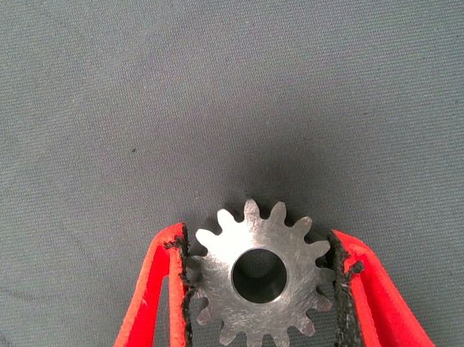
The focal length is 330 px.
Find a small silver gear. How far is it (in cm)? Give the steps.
Position in the image: (258, 307)
Opposite edges: (198, 281), (331, 270)
Apparent size = √((331 - 198)² + (281 - 270)²) = 133 px
Real size ≈ 3.4 cm
Depth = focal length × real size / apparent size = 330 × 3.4 / 133 = 8.4 cm
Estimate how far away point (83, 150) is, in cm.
11.8
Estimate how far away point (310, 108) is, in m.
0.116
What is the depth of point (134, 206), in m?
0.116
